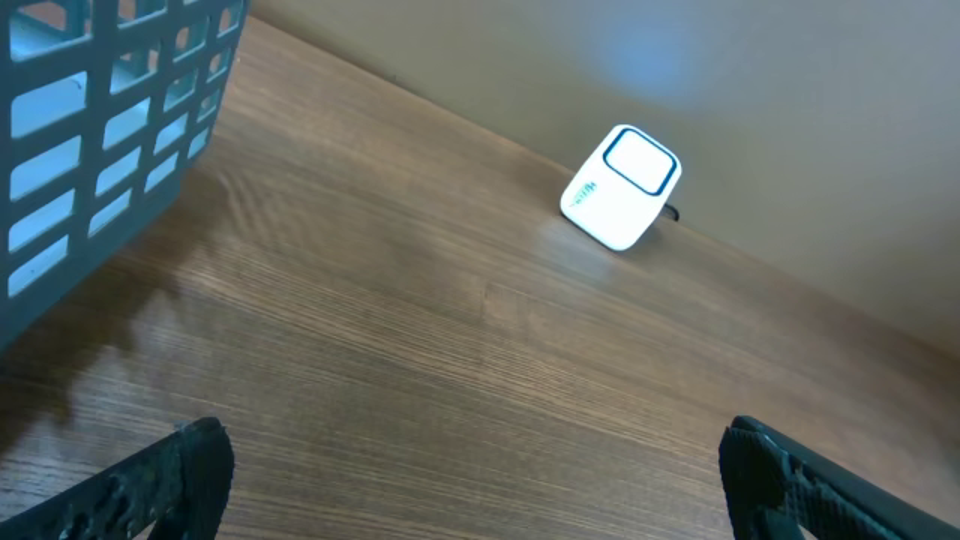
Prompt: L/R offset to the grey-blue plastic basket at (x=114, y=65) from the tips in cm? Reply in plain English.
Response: For the grey-blue plastic basket at (x=114, y=65): 11.5 cm to the left.

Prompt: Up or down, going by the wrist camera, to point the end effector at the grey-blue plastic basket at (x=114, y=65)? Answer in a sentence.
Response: Go up to aim at the grey-blue plastic basket at (x=114, y=65).

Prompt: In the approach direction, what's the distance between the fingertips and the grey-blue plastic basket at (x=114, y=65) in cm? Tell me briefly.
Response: Approx. 9.4 cm.

